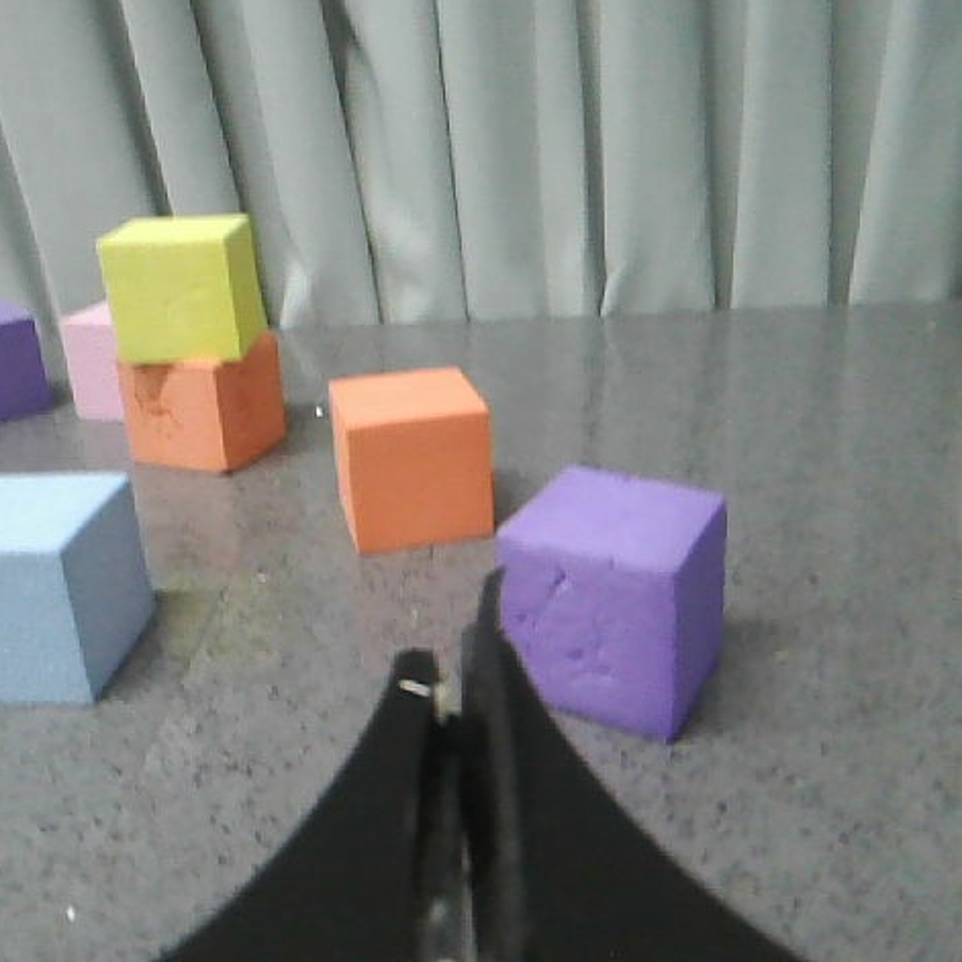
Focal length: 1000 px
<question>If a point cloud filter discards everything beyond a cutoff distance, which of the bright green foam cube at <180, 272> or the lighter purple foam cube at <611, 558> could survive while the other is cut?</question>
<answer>the lighter purple foam cube</answer>
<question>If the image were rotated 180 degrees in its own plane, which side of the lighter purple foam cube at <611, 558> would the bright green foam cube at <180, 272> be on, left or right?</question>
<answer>right</answer>
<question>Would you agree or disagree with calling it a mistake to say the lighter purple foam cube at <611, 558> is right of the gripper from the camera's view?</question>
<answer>disagree</answer>
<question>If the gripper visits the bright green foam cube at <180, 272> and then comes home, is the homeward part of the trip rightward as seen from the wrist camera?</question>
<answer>yes</answer>
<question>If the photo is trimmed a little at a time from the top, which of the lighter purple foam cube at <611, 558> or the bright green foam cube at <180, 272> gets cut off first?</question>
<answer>the bright green foam cube</answer>
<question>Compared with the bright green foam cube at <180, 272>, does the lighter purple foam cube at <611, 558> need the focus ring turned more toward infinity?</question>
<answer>no</answer>
